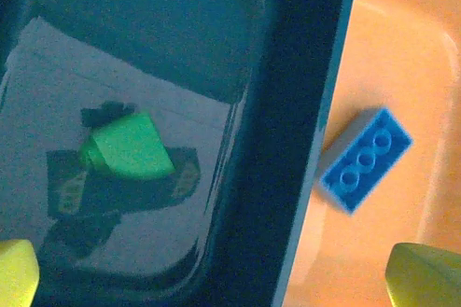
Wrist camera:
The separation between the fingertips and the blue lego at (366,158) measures 16 cm.
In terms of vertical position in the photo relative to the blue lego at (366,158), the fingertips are further down.
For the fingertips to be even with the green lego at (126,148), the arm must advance 8 cm.
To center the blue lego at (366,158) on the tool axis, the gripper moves 10 cm right and 5 cm down.
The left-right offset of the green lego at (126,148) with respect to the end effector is 4 cm left.
